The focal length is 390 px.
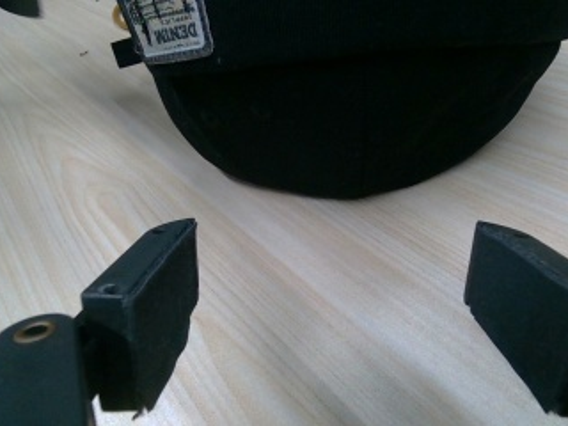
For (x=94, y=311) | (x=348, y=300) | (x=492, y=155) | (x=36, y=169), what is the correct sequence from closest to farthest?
1. (x=94, y=311)
2. (x=348, y=300)
3. (x=492, y=155)
4. (x=36, y=169)

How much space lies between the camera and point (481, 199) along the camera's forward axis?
0.161 meters

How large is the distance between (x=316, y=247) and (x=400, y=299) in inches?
1.57

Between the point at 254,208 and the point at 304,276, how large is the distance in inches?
1.78

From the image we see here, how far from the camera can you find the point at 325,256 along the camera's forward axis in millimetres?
158

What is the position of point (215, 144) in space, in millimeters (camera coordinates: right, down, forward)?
(-29, -29, 166)

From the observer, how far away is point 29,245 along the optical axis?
7.77 inches

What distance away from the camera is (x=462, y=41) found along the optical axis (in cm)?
12.3

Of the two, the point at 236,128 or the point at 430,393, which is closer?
the point at 430,393

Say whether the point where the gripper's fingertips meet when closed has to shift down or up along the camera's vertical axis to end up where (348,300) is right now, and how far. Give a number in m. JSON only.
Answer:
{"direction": "down", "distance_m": 0.026}

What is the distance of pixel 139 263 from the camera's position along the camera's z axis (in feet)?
0.241

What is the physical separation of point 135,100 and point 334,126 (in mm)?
184

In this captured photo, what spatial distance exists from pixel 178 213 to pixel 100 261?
0.041 meters

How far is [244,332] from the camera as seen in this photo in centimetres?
14.3

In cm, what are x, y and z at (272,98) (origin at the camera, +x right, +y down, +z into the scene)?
(-0.4, -4.1, 13.7)

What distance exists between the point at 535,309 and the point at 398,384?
0.202ft

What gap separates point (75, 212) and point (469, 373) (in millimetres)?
197

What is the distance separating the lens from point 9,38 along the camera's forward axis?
16.21 inches

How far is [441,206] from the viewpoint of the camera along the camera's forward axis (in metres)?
0.163

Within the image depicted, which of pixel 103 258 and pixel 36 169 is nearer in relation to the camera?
pixel 103 258

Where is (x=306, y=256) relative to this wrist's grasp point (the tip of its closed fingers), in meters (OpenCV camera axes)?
(-0.003, 0.012, 0.048)

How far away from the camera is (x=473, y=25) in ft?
0.397

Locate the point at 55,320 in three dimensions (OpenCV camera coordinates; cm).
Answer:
(-3.7, 1.8, 6.4)

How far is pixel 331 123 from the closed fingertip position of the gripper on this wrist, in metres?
0.050

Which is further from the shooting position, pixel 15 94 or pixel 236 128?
pixel 15 94

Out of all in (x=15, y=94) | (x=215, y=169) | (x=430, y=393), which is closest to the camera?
(x=430, y=393)

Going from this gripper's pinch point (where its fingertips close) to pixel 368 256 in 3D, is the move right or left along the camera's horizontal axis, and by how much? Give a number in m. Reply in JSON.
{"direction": "right", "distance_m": 0.022}
